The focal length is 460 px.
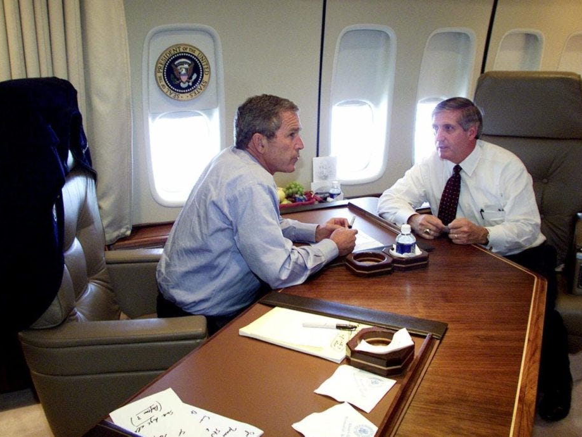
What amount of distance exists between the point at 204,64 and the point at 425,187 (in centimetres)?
152

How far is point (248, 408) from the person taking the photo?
3.24ft

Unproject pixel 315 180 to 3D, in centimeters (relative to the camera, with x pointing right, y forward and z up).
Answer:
(18, 339, 28)

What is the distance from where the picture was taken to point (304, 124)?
3275mm

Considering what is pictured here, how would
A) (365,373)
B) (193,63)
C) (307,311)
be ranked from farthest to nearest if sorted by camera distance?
(193,63) → (307,311) → (365,373)

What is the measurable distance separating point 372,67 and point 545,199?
61.9 inches

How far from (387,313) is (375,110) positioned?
100 inches

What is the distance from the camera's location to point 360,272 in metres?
1.64

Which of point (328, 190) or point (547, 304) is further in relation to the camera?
point (328, 190)

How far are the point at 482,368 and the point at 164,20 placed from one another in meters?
2.45

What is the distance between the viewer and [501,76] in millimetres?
2630

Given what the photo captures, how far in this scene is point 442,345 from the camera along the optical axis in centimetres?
123

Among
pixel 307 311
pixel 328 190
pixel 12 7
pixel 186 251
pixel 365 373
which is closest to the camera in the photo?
pixel 365 373

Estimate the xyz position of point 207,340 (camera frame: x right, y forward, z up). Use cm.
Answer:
(-23, 126, -33)

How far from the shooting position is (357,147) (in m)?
3.76

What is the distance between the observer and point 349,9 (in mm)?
3089

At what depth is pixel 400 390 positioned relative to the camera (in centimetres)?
103

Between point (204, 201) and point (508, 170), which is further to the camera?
point (508, 170)

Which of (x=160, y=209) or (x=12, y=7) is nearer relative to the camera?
(x=12, y=7)

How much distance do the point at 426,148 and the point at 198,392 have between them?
11.3 feet

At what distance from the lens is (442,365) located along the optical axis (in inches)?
45.2

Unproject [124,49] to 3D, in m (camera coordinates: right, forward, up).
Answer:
(-0.87, 2.38, 0.88)

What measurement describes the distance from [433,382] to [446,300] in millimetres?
449
